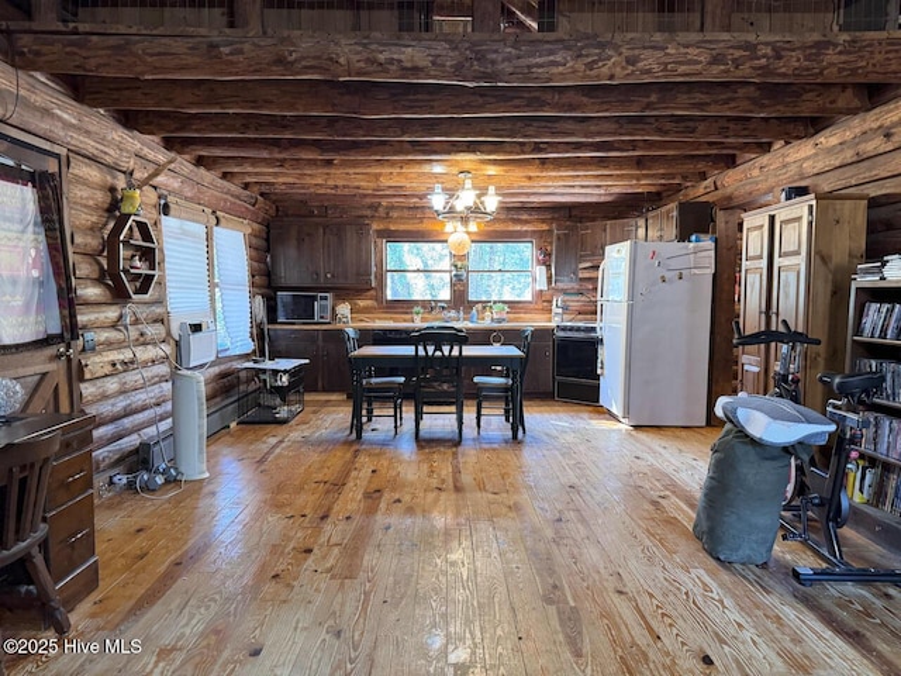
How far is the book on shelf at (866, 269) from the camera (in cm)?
304.2
